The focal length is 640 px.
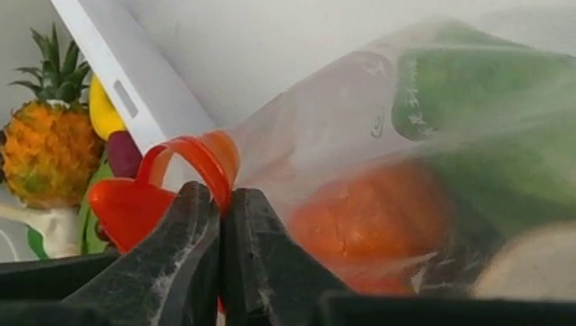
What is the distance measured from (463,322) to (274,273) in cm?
5.9

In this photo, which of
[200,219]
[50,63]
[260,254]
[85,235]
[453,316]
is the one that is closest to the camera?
[453,316]

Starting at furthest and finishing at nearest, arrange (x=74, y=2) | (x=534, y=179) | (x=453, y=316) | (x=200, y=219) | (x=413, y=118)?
(x=74, y=2) → (x=413, y=118) → (x=534, y=179) → (x=200, y=219) → (x=453, y=316)

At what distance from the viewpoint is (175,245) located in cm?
10.5

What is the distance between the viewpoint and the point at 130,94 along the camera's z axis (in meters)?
0.40

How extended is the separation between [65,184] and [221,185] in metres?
0.50

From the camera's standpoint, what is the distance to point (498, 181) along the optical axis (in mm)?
375

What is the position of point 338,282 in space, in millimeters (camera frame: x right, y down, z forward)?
(7, 16, 90)

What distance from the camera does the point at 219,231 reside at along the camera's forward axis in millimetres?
128

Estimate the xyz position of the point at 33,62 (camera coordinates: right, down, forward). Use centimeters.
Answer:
(-28.2, -11.1, 67.2)

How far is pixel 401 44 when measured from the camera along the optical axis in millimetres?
446

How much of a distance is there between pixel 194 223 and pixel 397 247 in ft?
0.81

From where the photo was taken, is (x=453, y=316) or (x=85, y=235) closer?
(x=453, y=316)

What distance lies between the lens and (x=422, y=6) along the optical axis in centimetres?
45.5

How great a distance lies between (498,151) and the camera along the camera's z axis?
38.0cm

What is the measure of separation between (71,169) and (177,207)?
0.50m

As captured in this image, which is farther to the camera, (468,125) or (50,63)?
(50,63)

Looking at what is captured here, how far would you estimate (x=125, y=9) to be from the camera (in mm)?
662

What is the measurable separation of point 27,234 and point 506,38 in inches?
21.42

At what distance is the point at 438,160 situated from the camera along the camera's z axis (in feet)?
1.25

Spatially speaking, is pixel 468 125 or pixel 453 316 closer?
pixel 453 316

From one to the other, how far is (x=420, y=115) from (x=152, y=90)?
0.612 feet

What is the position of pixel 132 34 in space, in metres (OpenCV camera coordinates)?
(-0.142, -0.117, 0.563)
